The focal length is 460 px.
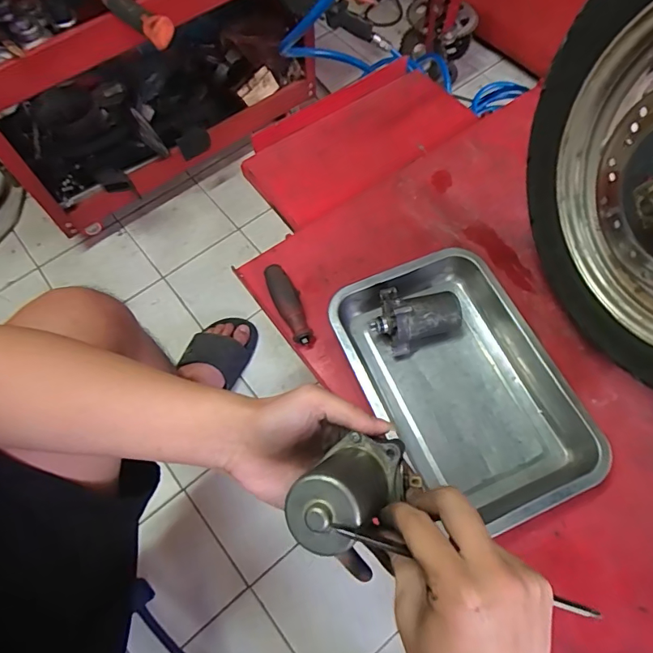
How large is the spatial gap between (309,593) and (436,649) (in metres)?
0.589

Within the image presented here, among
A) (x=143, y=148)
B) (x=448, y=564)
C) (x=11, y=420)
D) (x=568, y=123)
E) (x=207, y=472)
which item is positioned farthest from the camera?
(x=143, y=148)

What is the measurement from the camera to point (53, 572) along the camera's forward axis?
0.393 meters

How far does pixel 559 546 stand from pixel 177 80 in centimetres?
122.5

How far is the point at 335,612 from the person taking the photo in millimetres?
752

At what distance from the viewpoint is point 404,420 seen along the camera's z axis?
1.798ft

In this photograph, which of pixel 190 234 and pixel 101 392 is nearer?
pixel 101 392

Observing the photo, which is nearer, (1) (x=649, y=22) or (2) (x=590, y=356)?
(1) (x=649, y=22)

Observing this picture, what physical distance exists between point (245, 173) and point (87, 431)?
508 mm

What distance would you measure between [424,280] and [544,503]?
29.0 centimetres

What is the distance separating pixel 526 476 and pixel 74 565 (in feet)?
1.496

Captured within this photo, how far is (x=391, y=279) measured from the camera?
0.581m

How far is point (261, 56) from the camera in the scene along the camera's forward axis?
1.092 metres

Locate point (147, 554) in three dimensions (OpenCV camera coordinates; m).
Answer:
(-0.302, 0.386, 0.785)

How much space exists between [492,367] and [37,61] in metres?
0.818

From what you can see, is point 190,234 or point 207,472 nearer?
point 207,472

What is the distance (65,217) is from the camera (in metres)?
0.959

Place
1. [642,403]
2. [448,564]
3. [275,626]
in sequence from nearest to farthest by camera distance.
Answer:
[448,564]
[642,403]
[275,626]

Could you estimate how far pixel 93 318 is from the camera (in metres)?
0.424

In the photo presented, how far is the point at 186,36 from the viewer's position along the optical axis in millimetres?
1109

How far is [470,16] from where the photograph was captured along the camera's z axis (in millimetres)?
1133

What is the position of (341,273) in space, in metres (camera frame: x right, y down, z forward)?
(0.021, -0.073, 0.638)

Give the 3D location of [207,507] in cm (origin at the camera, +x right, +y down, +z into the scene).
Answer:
(-20.9, 31.9, 81.9)
